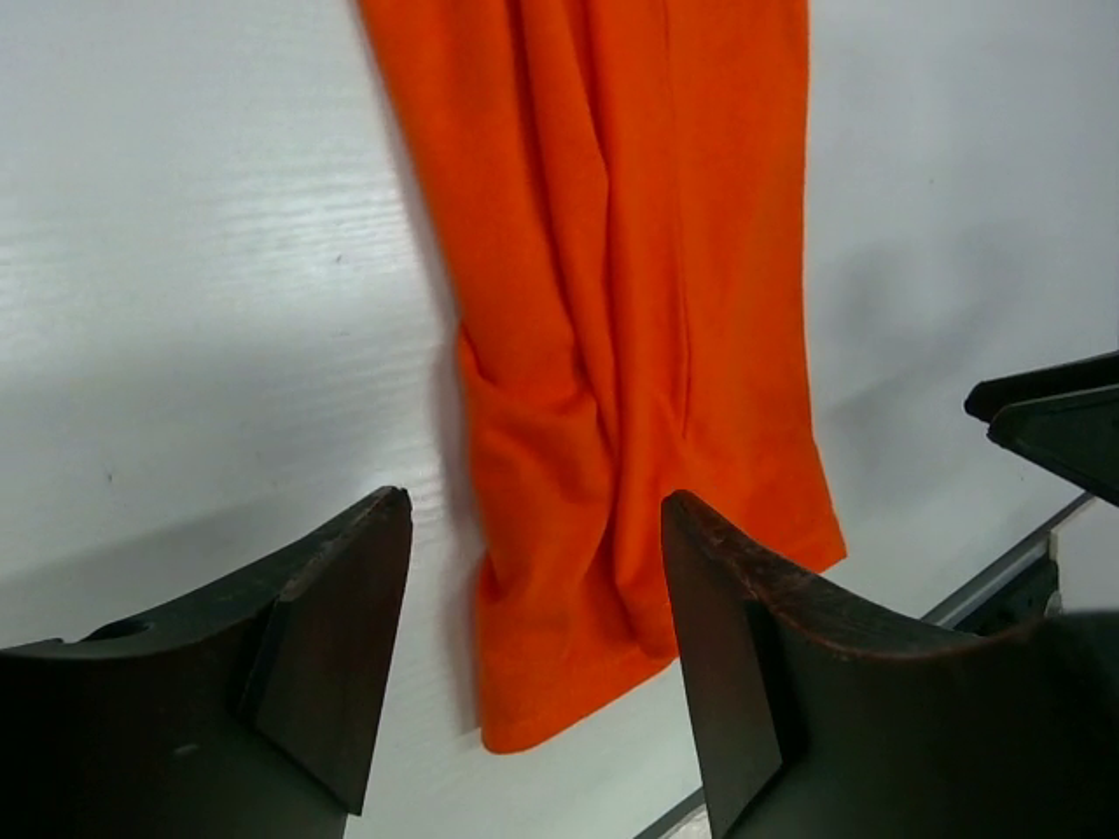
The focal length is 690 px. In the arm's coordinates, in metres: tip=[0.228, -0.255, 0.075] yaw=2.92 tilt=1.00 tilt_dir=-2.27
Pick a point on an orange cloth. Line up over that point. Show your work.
Orange cloth: pixel (607, 147)
Going straight down, the gripper lands at: (420, 478)
Gap right in the image ≈ 0.052 m
Gap up in the image ≈ 0.100 m
Image right, in the arm's axes = (cos(yaw), sin(yaw)) = (cos(2.92), sin(2.92)) = (-0.976, 0.220)
Image up, in the arm's axes = (-sin(yaw), cos(yaw)) = (-0.220, -0.976)
Move = gap right × image right + gap up × image up = 0.052 × (-0.976, 0.220) + 0.100 × (-0.220, -0.976) = (-0.073, -0.086) m
New position = tip + move = (0.228, -0.255) + (-0.073, -0.086) = (0.155, -0.341) m
Distance to move = √((-0.073)² + (-0.086)²) = 0.113 m
Lined up already (within 0.02 m)? 0.113 ≥ 0.02, so no
